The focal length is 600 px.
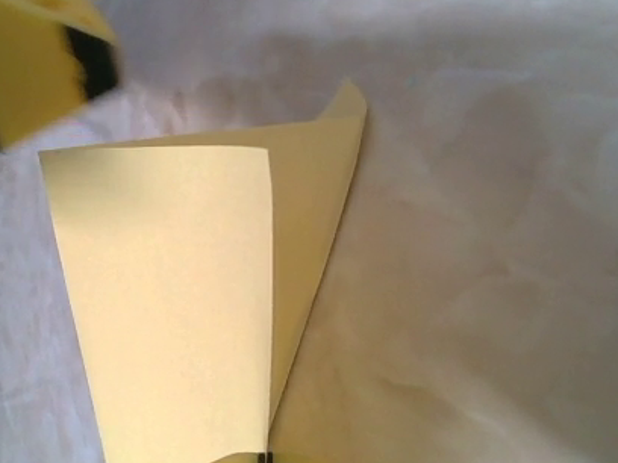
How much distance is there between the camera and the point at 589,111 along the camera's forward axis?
0.102 meters

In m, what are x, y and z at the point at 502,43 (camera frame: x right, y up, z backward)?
(0.035, 0.035, -0.114)

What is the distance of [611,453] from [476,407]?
0.081 ft

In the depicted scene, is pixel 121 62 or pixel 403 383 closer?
pixel 403 383

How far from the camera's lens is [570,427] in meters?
0.102

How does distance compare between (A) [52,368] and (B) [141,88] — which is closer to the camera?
(B) [141,88]

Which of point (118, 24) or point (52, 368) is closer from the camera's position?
point (118, 24)

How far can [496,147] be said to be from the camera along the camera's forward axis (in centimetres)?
11.4

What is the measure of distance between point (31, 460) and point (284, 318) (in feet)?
0.875

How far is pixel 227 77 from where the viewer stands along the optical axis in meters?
0.182

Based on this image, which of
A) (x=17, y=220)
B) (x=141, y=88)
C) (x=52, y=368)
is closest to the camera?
(x=141, y=88)

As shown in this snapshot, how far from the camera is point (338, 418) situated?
5.61 inches

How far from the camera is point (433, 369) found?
0.123m

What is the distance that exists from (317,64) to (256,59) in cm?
2.7

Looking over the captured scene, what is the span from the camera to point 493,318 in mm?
113

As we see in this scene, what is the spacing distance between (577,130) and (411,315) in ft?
0.158

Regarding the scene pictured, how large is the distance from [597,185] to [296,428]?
0.309ft

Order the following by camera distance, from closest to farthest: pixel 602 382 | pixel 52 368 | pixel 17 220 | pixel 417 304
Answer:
pixel 602 382 < pixel 417 304 < pixel 52 368 < pixel 17 220

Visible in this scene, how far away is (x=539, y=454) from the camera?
10.5 centimetres

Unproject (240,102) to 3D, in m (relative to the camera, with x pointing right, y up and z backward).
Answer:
(-0.021, 0.038, -0.177)

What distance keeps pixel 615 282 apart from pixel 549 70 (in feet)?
0.124

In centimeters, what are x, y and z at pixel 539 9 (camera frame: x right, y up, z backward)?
(4.0, 3.9, -10.9)

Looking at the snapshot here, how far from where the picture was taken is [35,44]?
164mm
